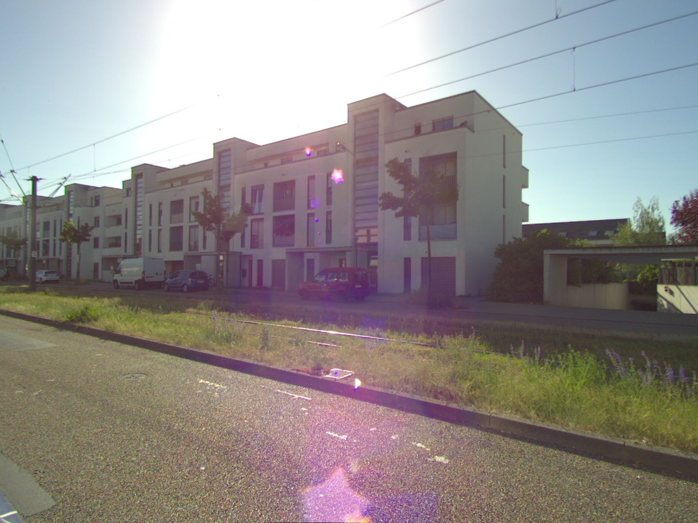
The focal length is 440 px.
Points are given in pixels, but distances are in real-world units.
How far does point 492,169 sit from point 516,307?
13.5 m

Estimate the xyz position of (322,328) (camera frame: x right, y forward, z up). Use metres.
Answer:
(-0.71, 11.37, -1.70)

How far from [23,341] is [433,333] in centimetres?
886

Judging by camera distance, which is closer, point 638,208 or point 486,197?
point 486,197

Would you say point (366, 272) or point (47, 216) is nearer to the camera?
point (366, 272)

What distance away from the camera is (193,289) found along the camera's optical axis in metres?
29.4

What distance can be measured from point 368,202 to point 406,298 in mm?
10361

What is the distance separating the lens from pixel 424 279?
90.6 ft

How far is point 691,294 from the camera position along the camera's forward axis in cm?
2516

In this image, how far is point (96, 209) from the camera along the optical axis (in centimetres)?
5765

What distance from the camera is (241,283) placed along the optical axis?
35182mm

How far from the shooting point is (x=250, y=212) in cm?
2997

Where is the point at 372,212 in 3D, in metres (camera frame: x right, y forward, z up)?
(1.61, 29.95, 3.24)

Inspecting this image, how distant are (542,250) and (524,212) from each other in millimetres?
13799

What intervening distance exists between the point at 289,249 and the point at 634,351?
27928mm

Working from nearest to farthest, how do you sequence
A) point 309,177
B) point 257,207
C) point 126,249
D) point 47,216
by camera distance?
point 309,177 → point 257,207 → point 126,249 → point 47,216

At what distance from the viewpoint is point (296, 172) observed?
34044mm

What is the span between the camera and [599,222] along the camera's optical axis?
225 feet

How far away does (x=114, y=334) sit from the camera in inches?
332

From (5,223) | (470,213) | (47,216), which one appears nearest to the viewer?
(470,213)

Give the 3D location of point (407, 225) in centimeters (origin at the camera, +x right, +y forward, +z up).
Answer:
(374, 2838, 225)

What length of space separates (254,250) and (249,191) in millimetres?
5154

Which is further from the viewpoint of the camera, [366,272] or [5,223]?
[5,223]
